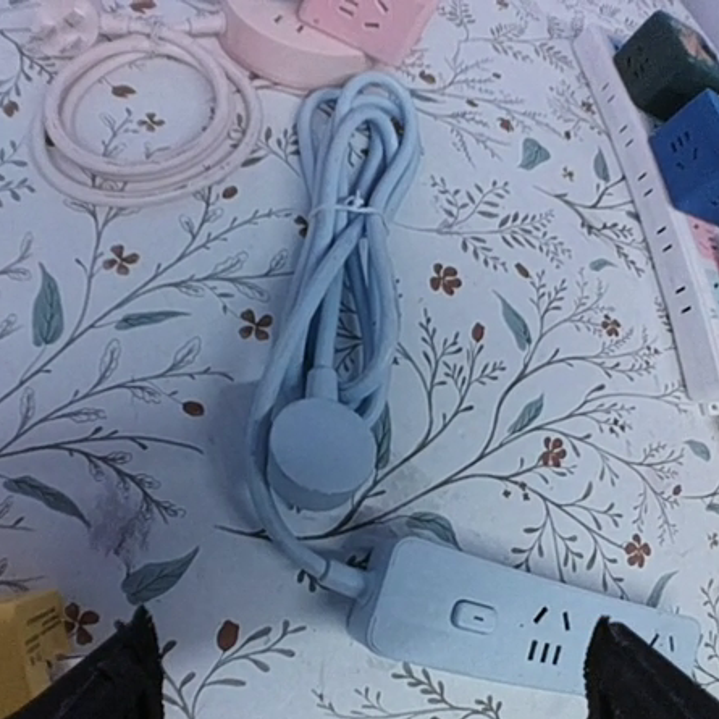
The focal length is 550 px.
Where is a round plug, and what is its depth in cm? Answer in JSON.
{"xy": [319, 453], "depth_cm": 17.5}
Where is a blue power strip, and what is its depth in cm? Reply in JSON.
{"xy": [508, 618], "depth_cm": 18.8}
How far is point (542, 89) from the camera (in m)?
0.33
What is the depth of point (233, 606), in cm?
18.3
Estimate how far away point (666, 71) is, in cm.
28.8
